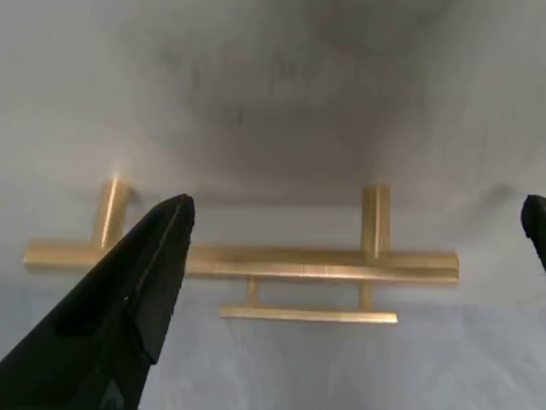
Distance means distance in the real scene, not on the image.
Query: What's the straight distance from the spot at 394,359 over to the spot at 295,397?
Result: 13.8 centimeters
Query: Depth check: is the spot at 3,318 in front of the spot at 394,359 from the camera's point of view?
Result: No
Query: For this image, is the spot at 200,377 less than 100 centimeters away from the camera?
Result: Yes
Query: Can you tell how far the spot at 446,329 is from the camera?
Result: 53.9 centimeters
